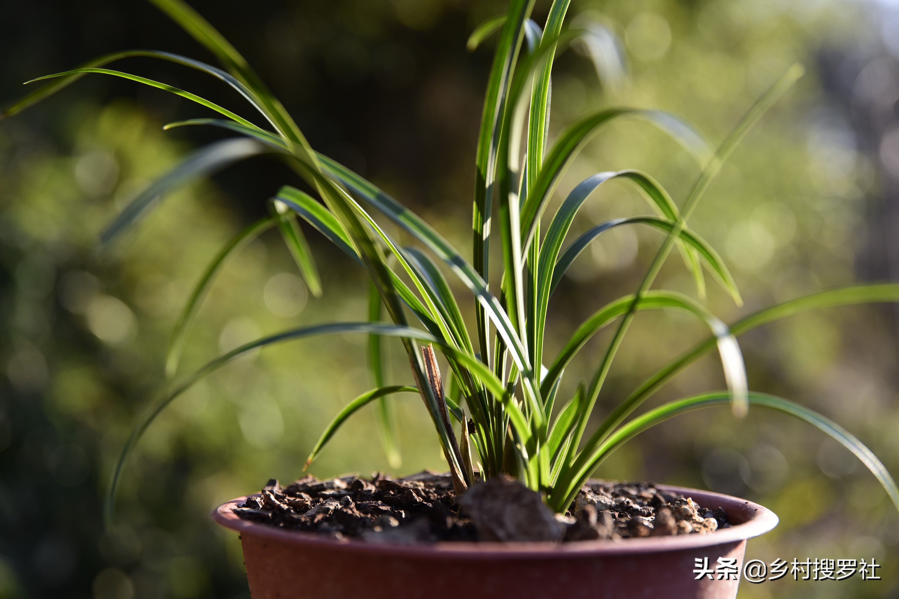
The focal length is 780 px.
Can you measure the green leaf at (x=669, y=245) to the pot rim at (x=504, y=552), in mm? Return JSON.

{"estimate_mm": 117}

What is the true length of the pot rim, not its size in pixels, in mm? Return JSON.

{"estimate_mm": 177}

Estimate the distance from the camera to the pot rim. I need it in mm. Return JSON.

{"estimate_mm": 235}

